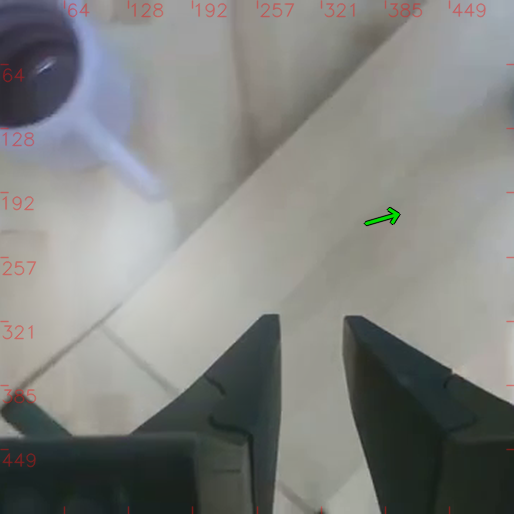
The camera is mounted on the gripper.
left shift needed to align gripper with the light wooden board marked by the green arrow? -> no
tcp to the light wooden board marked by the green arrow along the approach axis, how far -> 21.1 cm
